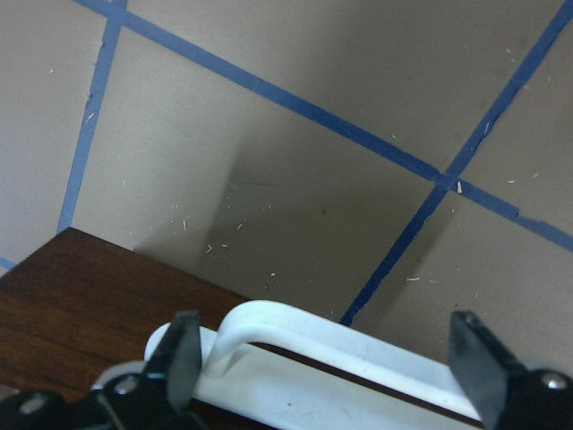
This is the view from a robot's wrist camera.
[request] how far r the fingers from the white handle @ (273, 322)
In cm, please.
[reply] 2.2 cm
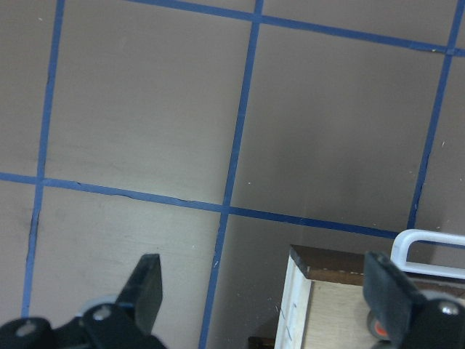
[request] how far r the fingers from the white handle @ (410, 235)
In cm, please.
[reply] 18.2 cm
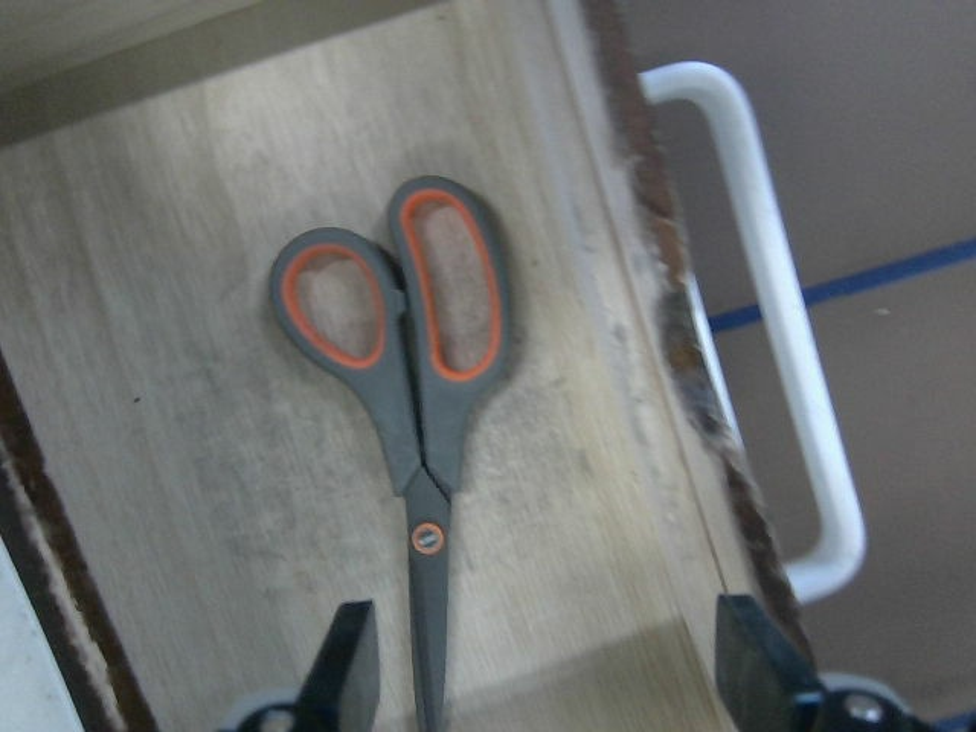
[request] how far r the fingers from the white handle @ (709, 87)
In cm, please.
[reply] 14.8 cm
